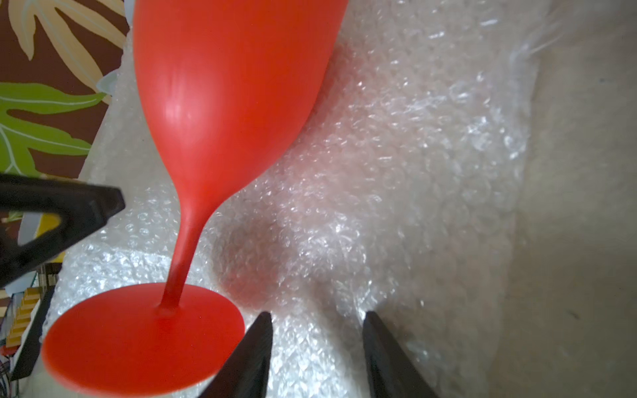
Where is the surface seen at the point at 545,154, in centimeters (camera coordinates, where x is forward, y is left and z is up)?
(7.7, -7.9, 1.4)

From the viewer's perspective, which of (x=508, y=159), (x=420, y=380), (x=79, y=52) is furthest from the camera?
(x=79, y=52)

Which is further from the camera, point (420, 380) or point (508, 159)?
point (508, 159)

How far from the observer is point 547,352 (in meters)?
0.07

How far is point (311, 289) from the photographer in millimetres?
112

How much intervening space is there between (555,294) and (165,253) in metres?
0.23

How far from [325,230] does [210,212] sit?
54mm

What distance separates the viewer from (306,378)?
4.16 inches

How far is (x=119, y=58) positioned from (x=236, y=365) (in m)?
0.49

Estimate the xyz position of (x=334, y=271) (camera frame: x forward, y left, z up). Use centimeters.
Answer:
(10.7, -0.9, -3.3)

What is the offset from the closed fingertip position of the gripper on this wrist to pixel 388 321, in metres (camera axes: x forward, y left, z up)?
(-0.003, -0.029, 0.003)

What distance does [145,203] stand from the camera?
8.34 inches

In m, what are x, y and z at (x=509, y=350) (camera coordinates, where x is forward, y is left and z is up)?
(0.074, -0.063, -0.047)

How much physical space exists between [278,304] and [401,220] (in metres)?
0.08

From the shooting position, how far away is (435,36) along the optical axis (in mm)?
102

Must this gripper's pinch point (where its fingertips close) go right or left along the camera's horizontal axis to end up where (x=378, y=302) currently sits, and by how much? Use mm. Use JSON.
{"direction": "right", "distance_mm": 26}

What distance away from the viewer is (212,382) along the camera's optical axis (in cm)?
6.1

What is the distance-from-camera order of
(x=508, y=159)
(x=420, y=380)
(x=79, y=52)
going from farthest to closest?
1. (x=79, y=52)
2. (x=508, y=159)
3. (x=420, y=380)

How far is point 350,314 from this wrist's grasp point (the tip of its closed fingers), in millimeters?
15

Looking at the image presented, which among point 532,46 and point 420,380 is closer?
point 420,380

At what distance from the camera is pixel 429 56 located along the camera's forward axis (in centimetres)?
10.2

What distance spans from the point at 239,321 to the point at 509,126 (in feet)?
0.45

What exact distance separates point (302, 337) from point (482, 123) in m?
0.12

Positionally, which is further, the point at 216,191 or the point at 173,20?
the point at 216,191

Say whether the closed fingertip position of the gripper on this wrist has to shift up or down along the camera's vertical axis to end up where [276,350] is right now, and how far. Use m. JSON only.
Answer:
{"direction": "down", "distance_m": 0.023}

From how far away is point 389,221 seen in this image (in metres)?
0.10

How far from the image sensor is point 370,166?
0.350 ft
